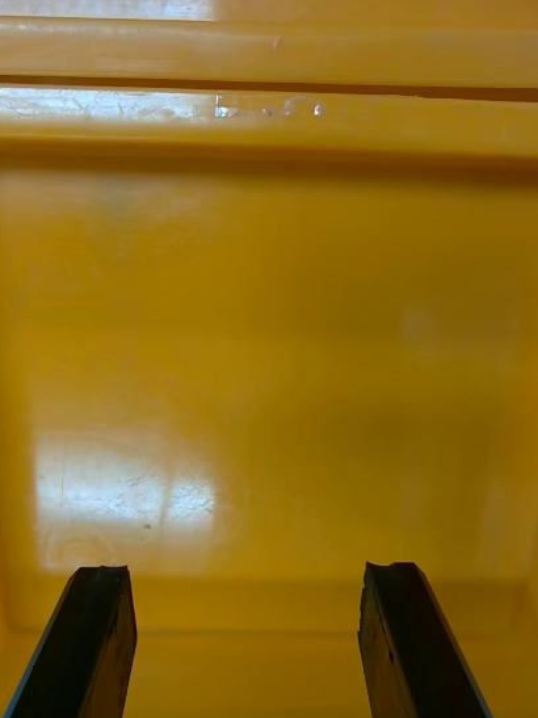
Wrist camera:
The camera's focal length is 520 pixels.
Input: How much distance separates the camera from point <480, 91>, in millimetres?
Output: 148 millimetres
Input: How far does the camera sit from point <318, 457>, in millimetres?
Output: 268 millimetres
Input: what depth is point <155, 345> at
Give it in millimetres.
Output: 241 millimetres
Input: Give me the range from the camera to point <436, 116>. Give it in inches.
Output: 5.9 inches
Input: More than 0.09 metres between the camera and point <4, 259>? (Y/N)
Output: Y
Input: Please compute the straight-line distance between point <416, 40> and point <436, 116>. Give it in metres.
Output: 0.022 metres
